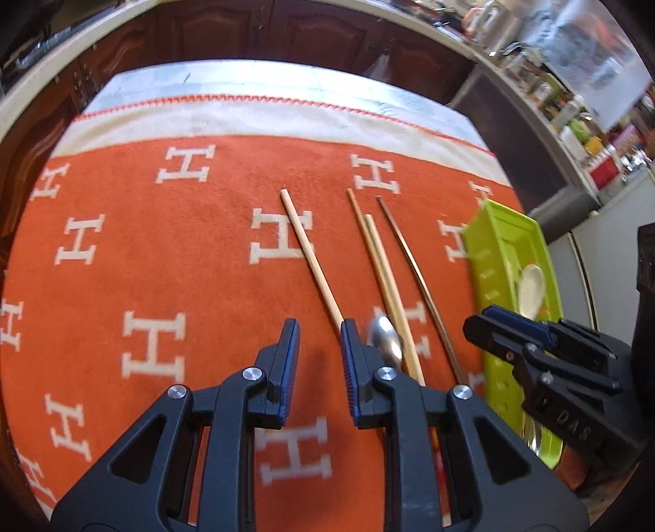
### How far does the camera sit from the spot at x=275, y=100 (centimeters)?
Its depth is about 24.7 cm.

### Please give distance of the spot at x=324, y=409 from the spot at x=437, y=344. Report lengths in centimeters.
Just about 10.3 cm.

### Which would the camera see as farther away: the spot at x=454, y=235 or the spot at x=437, y=344?
That would be the spot at x=454, y=235.

### How far is the spot at x=111, y=283 from me, looking through this camera (centimeters)?
Estimated at 13.2 cm.

### depth of the spot at x=324, y=409
Report lengths in centimeters.
Around 14.0 cm.

### Tell me how far into the scene the spot at x=152, y=136 sits, measured from the camera. Report lengths in centimeters.
Roughly 18.7 cm.

### Find the distance between the spot at x=373, y=248 and the camera. Report lengths in centimeters.
It's about 19.3 cm away.

